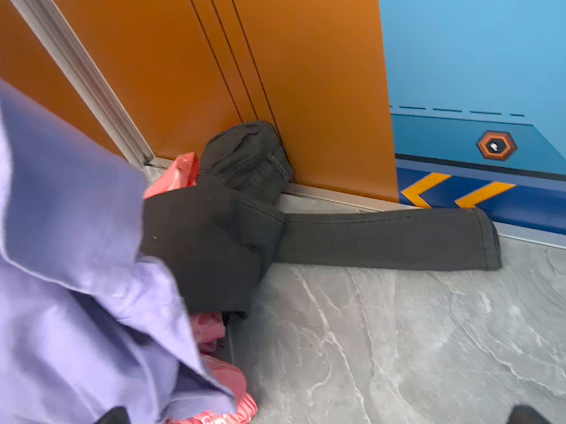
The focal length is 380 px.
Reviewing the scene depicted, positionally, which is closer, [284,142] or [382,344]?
[382,344]

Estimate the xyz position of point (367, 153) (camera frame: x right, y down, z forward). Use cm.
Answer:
(13.2, -8.4, 56.8)

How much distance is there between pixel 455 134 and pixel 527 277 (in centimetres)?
18.9

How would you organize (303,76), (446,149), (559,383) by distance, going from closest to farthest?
(559,383) → (446,149) → (303,76)

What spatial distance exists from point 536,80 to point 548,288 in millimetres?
228

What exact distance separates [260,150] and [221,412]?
1.176 ft

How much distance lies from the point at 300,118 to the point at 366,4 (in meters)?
0.205

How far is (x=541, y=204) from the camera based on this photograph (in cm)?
46.8

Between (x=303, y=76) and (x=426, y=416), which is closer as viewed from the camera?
(x=426, y=416)

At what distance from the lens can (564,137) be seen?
39.6 centimetres

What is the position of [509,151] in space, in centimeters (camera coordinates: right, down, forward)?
(28.3, -7.1, 44.2)

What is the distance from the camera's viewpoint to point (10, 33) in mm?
685

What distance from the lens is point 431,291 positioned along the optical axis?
46.8cm

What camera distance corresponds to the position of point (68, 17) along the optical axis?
71.3 centimetres

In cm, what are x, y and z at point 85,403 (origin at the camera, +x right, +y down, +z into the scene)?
(-14.9, 13.7, 30.7)

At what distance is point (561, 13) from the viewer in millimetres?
323

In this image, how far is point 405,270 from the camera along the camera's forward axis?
49.8 cm

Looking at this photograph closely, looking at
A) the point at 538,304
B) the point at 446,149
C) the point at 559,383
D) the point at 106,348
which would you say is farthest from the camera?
the point at 446,149

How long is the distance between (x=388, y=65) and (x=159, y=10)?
358 mm

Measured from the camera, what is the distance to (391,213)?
0.547m

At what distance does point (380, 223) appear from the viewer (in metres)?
0.545

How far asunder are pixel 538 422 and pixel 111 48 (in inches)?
31.36

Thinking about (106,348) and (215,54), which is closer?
(106,348)
